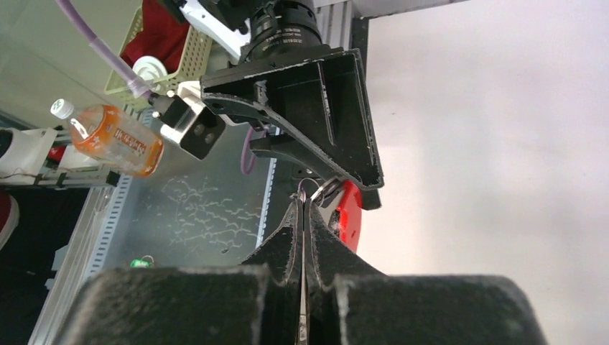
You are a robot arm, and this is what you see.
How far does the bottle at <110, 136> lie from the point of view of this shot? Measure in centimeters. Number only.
54.8
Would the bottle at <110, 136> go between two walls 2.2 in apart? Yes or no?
no
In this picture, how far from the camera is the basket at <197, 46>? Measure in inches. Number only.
27.6
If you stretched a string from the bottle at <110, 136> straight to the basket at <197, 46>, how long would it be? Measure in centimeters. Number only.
28.8
